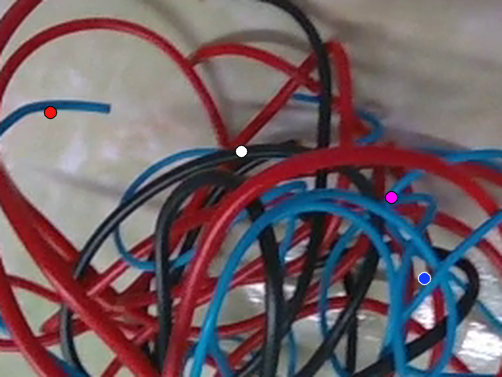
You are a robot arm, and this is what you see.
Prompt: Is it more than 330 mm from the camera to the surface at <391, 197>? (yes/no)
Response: no

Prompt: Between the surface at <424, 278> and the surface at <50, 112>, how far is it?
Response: approx. 128 mm

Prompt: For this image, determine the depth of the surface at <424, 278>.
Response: approx. 185 mm

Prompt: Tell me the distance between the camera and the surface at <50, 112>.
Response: approx. 244 mm

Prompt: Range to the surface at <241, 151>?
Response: approx. 190 mm

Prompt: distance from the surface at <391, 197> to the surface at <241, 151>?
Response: approx. 41 mm

